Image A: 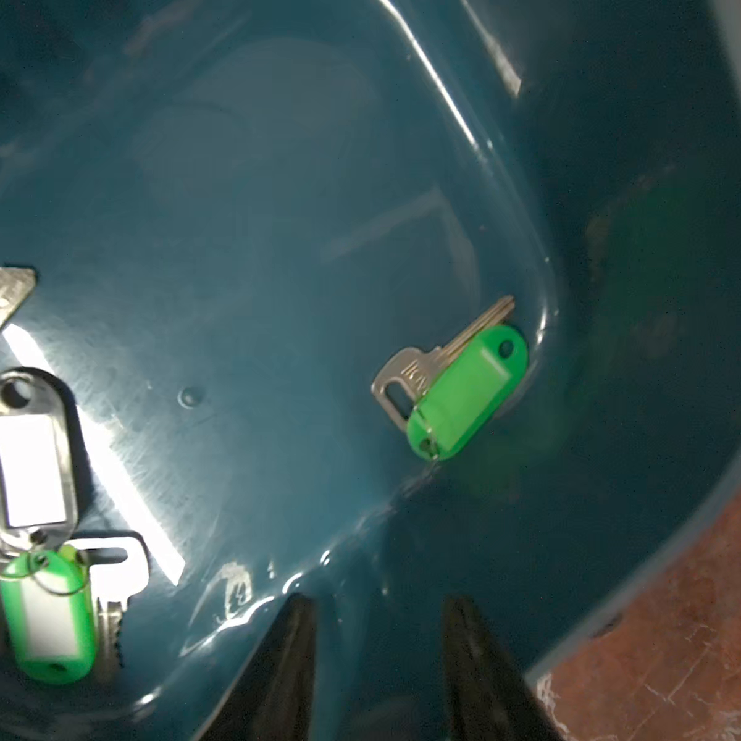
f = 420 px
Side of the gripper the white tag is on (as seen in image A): left
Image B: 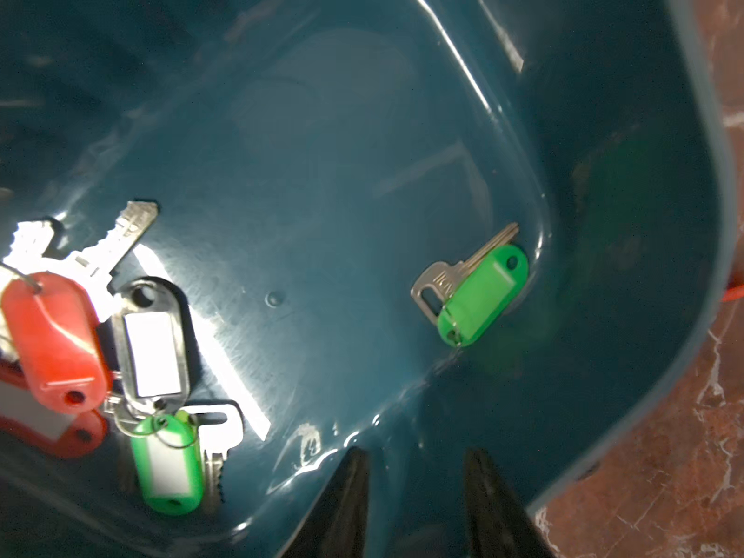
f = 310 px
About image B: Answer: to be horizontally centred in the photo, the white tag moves right.
